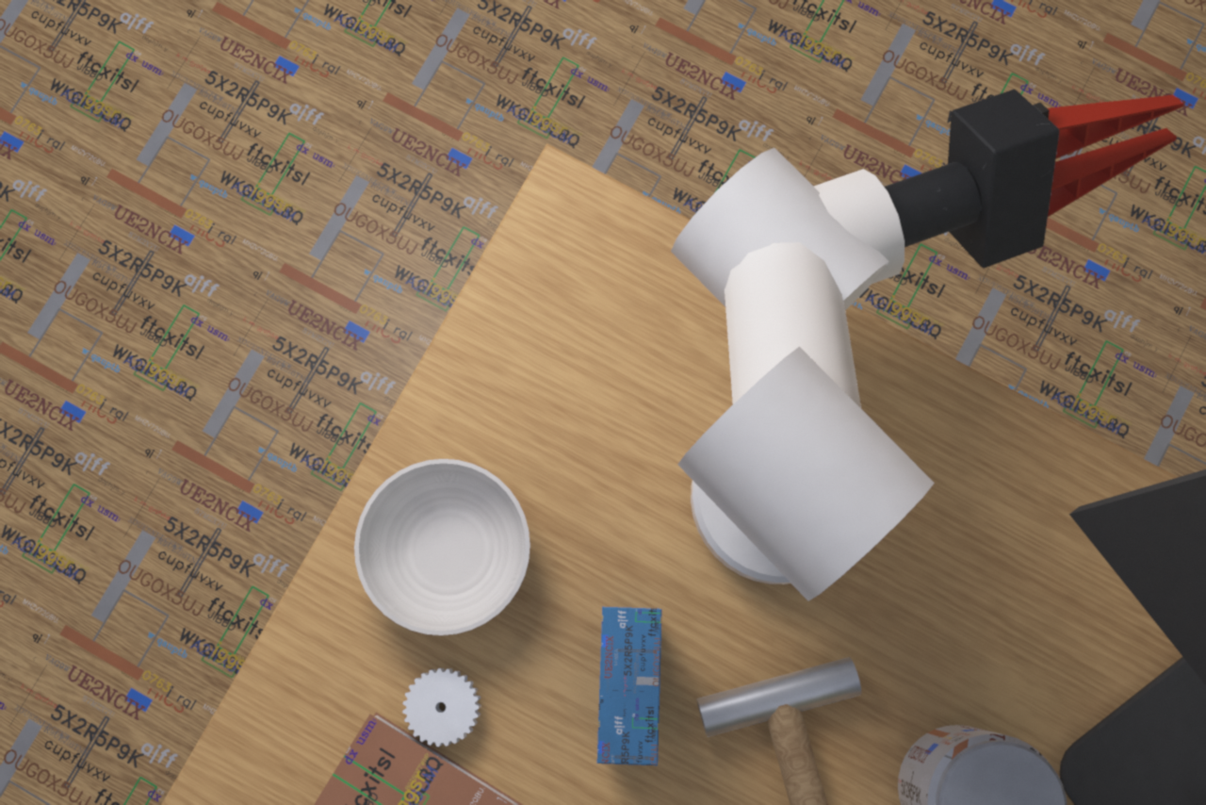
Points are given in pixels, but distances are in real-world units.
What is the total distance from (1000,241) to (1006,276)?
80.3 centimetres

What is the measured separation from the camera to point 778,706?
3.224ft

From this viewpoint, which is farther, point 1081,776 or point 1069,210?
point 1069,210

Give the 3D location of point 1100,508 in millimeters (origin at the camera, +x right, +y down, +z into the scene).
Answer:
(285, 61, 827)

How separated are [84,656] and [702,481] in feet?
3.688

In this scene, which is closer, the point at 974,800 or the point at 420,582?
the point at 974,800

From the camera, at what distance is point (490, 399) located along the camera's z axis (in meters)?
1.045

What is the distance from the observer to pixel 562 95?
1.766 m

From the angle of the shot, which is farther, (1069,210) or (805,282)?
(1069,210)

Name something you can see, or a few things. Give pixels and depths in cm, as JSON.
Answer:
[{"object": "box", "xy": [629, 686], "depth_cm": 84.5}, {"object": "hammer", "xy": [785, 718], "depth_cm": 98.1}]

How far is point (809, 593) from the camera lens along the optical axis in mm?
769

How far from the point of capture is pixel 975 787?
878 mm

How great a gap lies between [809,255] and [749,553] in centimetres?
22.7

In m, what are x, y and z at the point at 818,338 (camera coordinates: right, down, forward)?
(0.122, -0.036, 0.817)

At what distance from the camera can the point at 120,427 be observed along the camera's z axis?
67.11 inches

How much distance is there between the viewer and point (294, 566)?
5.497 ft

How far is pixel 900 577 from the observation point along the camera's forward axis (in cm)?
102.1

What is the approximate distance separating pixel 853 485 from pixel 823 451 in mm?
23
